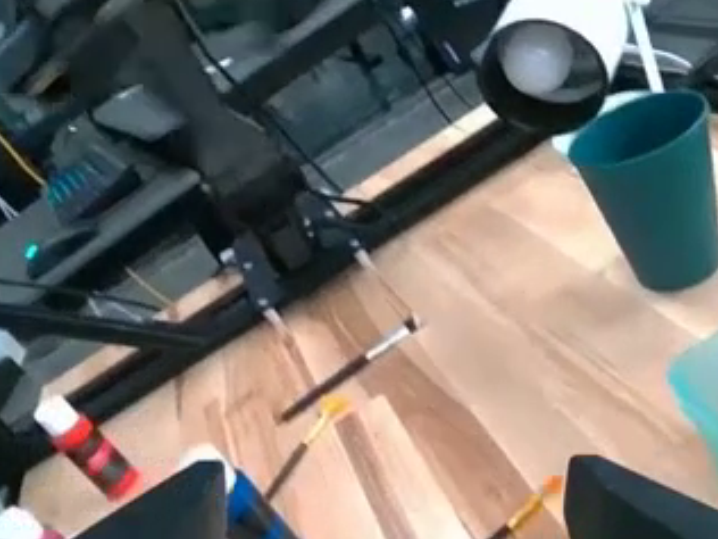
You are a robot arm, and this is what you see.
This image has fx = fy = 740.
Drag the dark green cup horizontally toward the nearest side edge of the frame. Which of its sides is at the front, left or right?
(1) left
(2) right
2
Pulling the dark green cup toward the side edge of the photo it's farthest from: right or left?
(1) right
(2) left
2
